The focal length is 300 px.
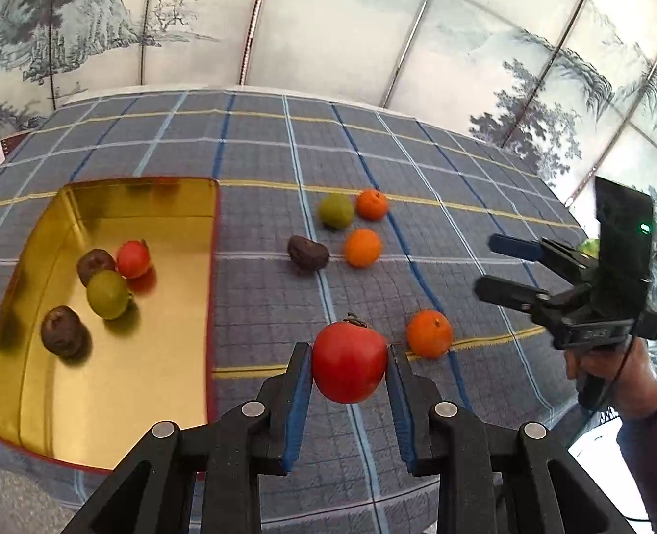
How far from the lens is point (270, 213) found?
31.3 cm

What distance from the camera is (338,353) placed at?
107 mm

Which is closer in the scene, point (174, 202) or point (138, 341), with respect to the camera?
point (138, 341)

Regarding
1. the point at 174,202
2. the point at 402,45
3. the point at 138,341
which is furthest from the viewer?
the point at 402,45

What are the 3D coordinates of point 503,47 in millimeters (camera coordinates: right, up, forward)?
(576, 755, 689)

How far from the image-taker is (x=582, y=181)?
38.28 inches

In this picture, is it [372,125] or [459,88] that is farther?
[459,88]

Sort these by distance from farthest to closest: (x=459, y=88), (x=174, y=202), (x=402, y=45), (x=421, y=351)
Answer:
(x=459, y=88) > (x=402, y=45) > (x=174, y=202) > (x=421, y=351)

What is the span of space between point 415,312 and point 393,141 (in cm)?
37.8

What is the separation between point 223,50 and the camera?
29.63 inches

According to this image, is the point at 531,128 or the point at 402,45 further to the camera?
the point at 531,128

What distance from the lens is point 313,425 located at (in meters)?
0.187

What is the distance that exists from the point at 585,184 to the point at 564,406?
4.271ft

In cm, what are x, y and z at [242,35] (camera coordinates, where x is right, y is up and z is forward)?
(-27.9, 72.0, 71.0)

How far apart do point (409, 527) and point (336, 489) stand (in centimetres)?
6.3

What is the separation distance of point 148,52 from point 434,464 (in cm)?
131.4

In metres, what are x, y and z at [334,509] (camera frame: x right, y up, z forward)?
(0.001, -0.158, 0.150)

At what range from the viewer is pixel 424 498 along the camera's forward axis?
16.2 centimetres

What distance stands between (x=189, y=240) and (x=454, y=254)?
0.975 ft

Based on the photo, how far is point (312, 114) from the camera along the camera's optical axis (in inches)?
20.28

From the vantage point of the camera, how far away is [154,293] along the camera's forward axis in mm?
220

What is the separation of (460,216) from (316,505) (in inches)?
15.82

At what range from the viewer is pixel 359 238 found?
10.89 inches
